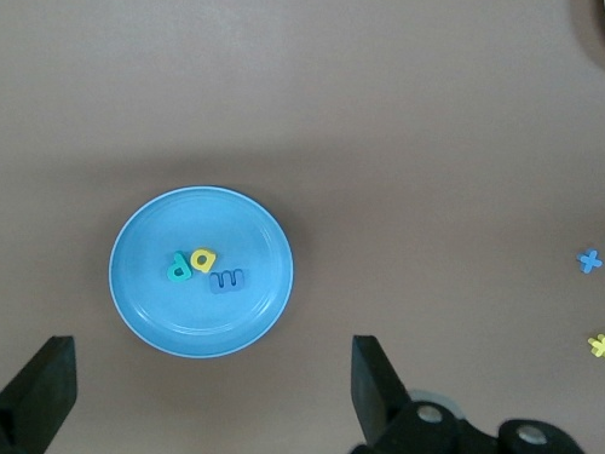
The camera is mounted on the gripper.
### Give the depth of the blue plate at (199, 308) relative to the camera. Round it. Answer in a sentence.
From the viewpoint of this photo, the blue plate is 53 centimeters away.

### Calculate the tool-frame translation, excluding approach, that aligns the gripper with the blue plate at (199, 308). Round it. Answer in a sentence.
The in-plane displacement from the gripper axis to the blue plate at (199, 308) amounts to 4 centimeters to the left and 13 centimeters down.

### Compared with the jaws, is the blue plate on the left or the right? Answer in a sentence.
The lateral correction needed for the blue plate is to the left.

